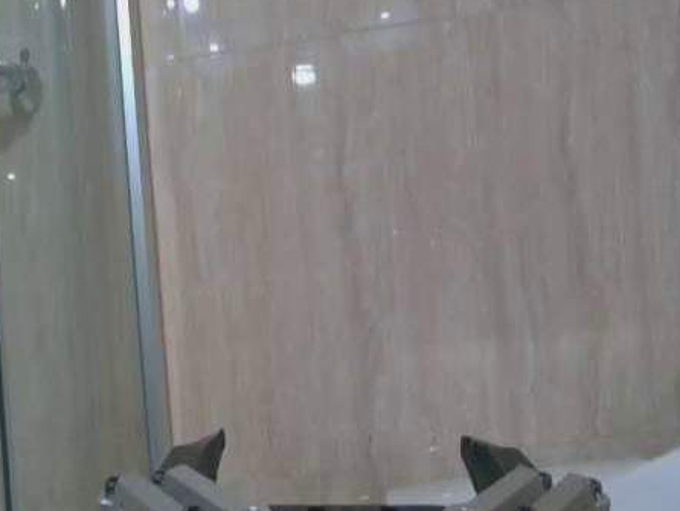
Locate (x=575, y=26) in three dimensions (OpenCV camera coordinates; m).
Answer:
(0.403, -0.292, 0.877)

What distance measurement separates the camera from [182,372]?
85.1cm

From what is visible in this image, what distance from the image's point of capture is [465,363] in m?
0.849

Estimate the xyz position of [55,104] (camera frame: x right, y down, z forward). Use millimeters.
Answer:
(-390, -154, 675)

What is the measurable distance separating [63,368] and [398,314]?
1.687 ft

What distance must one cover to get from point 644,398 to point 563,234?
0.811ft

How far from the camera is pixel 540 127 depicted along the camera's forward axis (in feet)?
2.855

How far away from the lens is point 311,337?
85.2 cm

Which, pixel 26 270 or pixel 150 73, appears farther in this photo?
pixel 150 73

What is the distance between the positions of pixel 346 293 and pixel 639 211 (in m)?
0.509

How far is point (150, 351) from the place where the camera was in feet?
2.714

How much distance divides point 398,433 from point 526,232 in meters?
0.340

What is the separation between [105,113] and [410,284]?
55.5 cm

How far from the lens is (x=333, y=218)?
0.866 m

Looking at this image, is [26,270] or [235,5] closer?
[26,270]

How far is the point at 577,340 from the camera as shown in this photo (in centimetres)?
84.8

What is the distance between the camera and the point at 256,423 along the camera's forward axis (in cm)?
84.0

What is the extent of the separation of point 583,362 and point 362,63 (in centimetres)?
54.0

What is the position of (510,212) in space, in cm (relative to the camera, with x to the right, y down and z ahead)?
(29.1, -5.3, 86.3)

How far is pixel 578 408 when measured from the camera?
841 millimetres

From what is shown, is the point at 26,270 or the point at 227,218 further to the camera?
the point at 227,218
